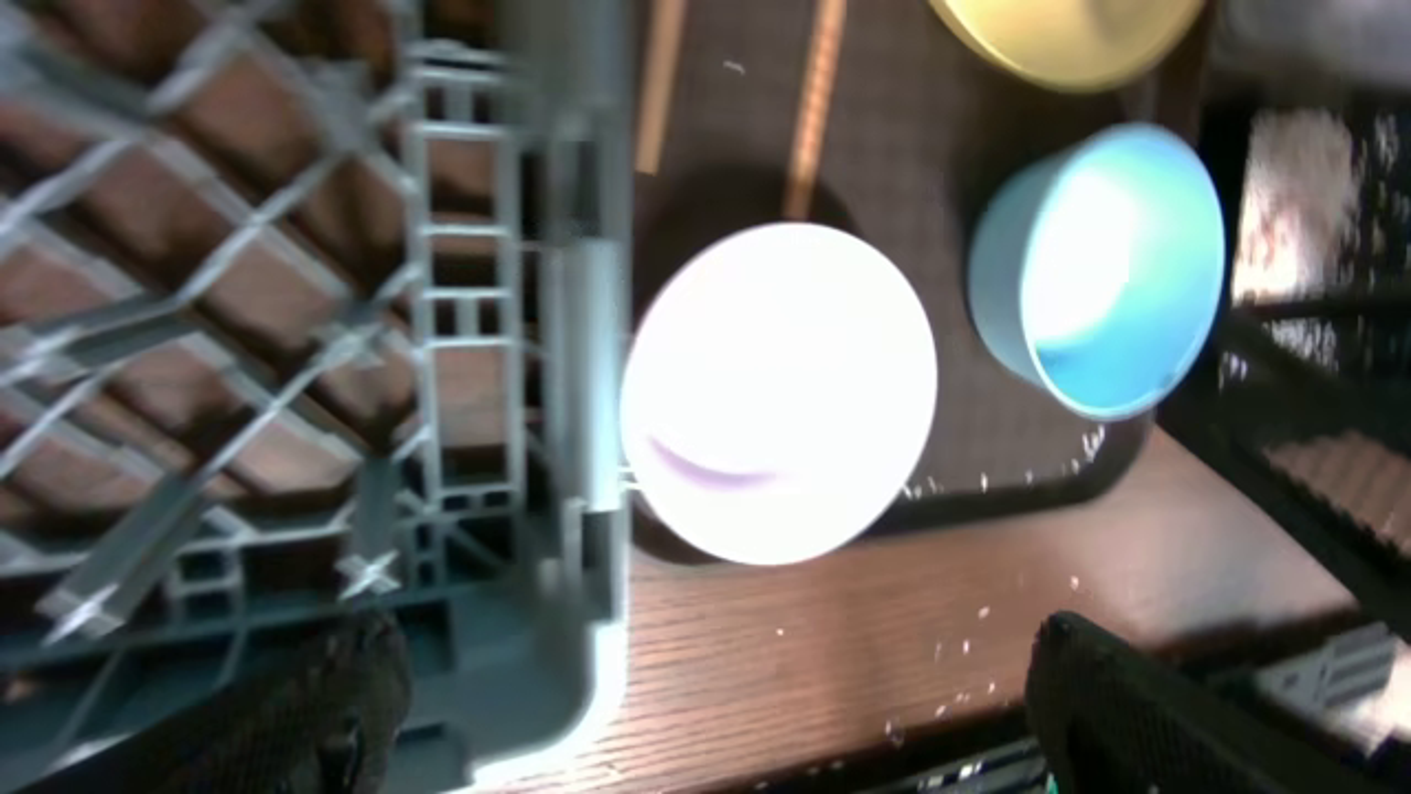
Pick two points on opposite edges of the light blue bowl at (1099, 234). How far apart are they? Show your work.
Real size ≈ 11.8 cm
Edge pixels: (1027, 381), (1183, 142)
Apparent size = √((1183 - 1027)² + (381 - 142)²) = 285 px
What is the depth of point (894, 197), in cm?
30.2
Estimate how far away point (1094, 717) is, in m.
0.078
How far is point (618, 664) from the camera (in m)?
0.187
